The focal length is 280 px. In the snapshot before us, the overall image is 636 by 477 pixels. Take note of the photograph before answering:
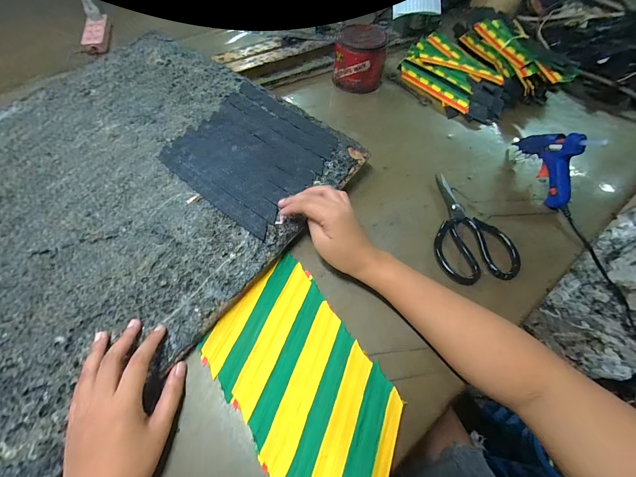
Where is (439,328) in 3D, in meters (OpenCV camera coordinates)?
(0.129, 0.095, 0.301)

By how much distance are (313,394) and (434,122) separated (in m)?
0.534

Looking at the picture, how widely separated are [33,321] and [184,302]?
0.161 m

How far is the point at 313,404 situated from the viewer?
0.296 metres

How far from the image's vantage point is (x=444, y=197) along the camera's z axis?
452 mm

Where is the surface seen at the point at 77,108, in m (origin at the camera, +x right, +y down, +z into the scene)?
(-0.400, -0.216, 0.472)

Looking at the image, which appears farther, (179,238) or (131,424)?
(179,238)

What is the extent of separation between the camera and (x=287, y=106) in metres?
0.484

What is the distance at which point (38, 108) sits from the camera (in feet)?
1.554

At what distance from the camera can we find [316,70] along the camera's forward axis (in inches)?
24.41

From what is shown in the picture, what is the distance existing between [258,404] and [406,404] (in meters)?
0.154

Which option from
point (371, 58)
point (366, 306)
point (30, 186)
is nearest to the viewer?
point (366, 306)

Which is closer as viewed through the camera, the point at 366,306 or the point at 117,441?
the point at 117,441

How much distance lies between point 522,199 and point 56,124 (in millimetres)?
770

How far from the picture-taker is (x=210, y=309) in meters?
0.324

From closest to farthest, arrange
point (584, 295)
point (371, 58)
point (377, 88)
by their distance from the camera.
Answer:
point (584, 295)
point (371, 58)
point (377, 88)

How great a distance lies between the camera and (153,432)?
0.254m

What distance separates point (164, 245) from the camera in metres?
0.359

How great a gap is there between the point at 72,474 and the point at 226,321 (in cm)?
16.6

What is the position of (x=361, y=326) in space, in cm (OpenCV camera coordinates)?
(5.1, 10.5, 33.9)

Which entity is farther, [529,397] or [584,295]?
[584,295]

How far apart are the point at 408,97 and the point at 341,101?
0.144m

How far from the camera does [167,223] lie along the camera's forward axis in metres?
0.375
